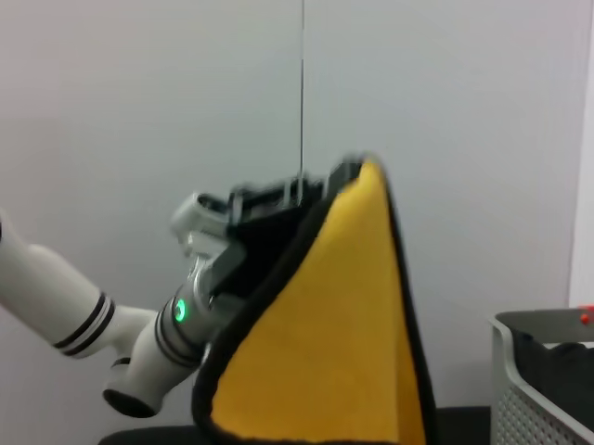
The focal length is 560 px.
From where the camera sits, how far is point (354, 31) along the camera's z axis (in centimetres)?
72.9

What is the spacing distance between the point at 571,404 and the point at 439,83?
18.20 inches

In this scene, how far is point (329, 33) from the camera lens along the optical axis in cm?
72.5

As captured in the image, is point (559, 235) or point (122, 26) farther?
point (559, 235)

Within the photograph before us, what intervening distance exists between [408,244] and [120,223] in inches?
14.97

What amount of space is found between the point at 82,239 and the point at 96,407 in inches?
8.58

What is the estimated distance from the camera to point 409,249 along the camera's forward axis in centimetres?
77.0

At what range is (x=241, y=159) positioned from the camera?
724 millimetres

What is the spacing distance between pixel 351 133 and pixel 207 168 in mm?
194

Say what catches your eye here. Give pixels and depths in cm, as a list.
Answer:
- storage box [524, 390]: 46.3 cm

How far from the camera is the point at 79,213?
2.296 ft

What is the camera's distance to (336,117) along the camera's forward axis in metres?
0.738

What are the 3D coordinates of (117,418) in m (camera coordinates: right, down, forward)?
(-0.240, 0.252, 0.733)

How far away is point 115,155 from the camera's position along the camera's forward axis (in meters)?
0.699

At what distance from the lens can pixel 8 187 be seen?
2.244 feet

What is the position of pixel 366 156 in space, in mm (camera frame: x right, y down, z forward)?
(84, -91, 747)
